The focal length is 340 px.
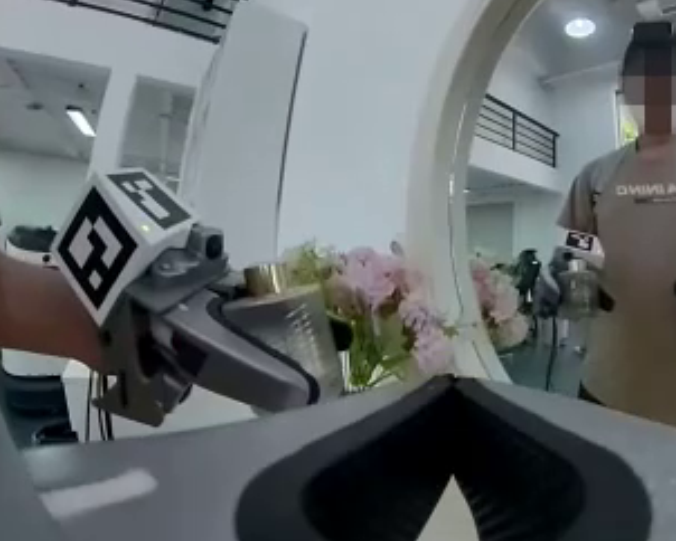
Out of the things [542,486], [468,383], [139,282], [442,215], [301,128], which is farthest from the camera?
[301,128]

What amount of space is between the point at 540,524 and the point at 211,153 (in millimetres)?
1089

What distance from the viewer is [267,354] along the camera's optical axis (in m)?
0.196

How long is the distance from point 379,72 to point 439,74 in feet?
0.782

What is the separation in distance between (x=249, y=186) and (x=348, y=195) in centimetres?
49.2

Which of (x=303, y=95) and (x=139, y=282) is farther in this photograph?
(x=303, y=95)

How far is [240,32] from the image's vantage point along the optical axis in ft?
3.107

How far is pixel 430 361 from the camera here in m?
0.326

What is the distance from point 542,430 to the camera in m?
0.068

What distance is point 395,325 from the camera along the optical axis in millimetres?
344

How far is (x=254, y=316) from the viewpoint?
213mm

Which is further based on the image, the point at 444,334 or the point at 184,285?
the point at 444,334

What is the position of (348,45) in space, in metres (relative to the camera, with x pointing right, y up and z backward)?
(-0.005, 0.523, -0.710)

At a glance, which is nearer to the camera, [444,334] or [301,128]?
[444,334]

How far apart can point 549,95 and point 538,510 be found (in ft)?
19.606

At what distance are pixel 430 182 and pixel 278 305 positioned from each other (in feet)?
0.867

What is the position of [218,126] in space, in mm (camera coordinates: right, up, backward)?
(-372, 409, -981)

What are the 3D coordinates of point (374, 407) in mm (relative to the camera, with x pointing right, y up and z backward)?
(8, -36, -89)

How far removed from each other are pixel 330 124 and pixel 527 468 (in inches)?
31.80

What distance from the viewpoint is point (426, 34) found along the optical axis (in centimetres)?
43.8

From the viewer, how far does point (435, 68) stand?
1.244 ft

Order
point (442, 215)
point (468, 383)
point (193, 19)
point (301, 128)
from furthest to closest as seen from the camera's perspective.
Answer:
point (193, 19), point (301, 128), point (442, 215), point (468, 383)

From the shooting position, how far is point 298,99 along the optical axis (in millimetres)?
1015
